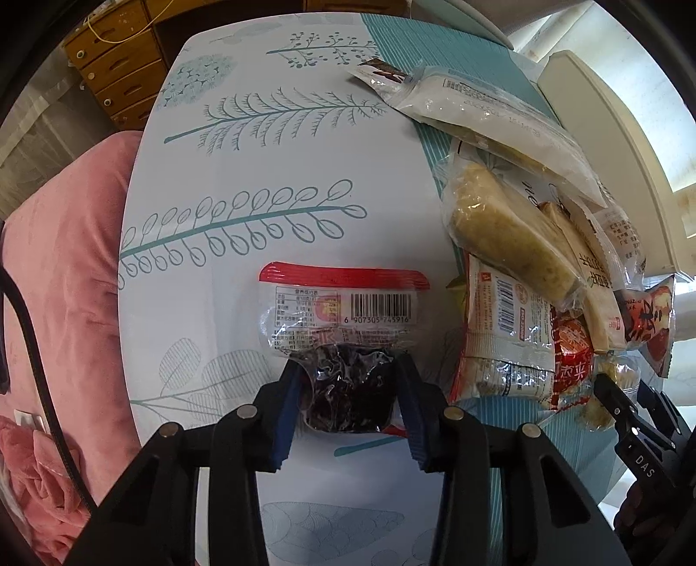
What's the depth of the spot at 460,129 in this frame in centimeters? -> approx. 13.0 cm
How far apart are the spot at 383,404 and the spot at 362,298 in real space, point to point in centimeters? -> approx. 5.4 cm
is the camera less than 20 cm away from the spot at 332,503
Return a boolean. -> true
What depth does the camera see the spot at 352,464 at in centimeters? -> approx. 12.2 cm
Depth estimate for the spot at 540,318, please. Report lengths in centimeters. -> approx. 11.5 cm
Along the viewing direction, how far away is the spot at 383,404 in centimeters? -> approx. 10.5 cm
